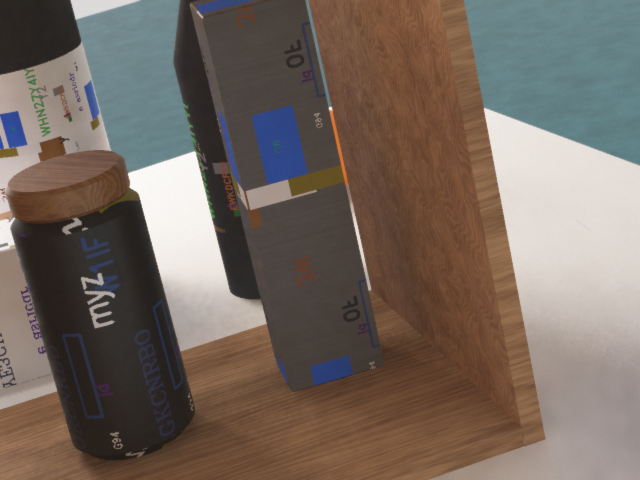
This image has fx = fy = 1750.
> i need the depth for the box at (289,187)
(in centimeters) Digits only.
80.8
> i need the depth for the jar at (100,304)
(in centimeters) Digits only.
77.8
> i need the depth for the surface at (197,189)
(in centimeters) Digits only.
120.2
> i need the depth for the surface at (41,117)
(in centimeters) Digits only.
98.2
